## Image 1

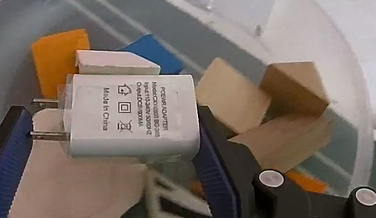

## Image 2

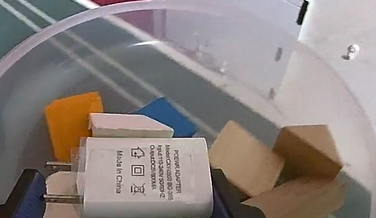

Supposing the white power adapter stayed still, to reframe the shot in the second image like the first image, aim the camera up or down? down
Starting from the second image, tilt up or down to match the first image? down
